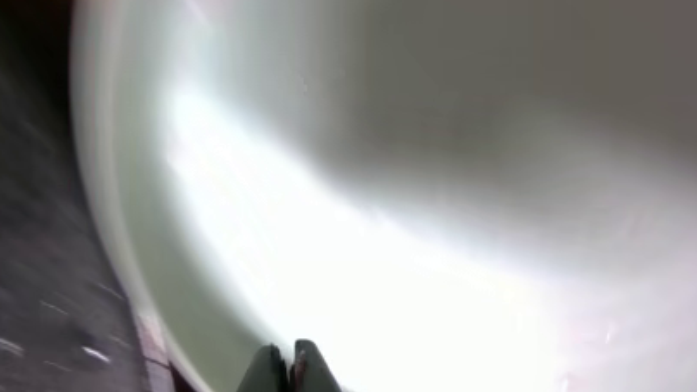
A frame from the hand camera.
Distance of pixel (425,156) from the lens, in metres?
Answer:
Approx. 0.137 metres.
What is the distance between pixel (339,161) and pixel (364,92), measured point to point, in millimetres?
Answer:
Approx. 18 millimetres.
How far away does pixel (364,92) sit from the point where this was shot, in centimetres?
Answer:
Approx. 13.5 centimetres.
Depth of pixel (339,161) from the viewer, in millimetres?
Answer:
Approx. 139 millimetres.
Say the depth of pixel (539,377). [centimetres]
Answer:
Approx. 14.7 centimetres.
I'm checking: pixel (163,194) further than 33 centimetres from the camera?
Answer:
No.
